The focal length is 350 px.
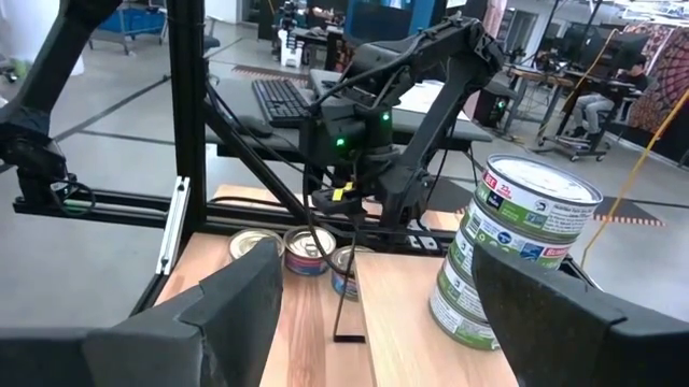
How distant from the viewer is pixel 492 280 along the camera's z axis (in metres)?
0.10

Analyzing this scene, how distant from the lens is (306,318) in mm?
491

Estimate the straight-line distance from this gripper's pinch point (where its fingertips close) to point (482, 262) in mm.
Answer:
29

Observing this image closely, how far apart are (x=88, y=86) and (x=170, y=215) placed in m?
4.05

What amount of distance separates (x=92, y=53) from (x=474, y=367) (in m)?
6.04

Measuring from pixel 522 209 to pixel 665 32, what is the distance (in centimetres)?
653.7

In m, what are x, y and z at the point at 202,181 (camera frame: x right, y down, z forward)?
(-0.240, -0.025, 0.572)

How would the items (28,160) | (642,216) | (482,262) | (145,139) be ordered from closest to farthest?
(482,262)
(28,160)
(145,139)
(642,216)

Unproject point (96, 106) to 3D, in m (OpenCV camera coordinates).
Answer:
(-2.293, -0.809, 3.136)

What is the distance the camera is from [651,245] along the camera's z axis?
277.2cm

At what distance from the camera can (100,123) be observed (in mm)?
2906

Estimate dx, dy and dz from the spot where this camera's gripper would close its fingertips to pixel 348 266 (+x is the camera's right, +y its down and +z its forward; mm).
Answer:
(-12, 81, 389)

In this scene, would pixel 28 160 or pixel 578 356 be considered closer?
pixel 578 356

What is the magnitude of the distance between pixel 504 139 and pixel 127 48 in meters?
5.22

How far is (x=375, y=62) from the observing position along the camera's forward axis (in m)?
0.42

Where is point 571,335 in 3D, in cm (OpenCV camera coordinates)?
(4.4, 2.7, 6.8)

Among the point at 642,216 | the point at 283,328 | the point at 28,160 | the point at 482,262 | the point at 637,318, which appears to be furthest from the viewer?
the point at 642,216

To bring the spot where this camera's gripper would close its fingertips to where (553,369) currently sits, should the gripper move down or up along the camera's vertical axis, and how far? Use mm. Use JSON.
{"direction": "down", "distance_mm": 18}

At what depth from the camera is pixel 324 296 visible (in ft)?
1.75

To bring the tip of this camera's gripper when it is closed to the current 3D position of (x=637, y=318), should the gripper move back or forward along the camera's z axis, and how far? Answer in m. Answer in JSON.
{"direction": "back", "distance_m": 0.048}

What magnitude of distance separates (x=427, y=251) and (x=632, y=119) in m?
6.32

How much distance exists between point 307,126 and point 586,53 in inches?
200.40

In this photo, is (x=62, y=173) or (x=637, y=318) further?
(x=62, y=173)

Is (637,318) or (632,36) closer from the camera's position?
(637,318)

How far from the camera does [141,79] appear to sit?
13.435ft

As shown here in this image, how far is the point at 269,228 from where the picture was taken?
0.64 meters

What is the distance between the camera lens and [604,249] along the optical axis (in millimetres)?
2597
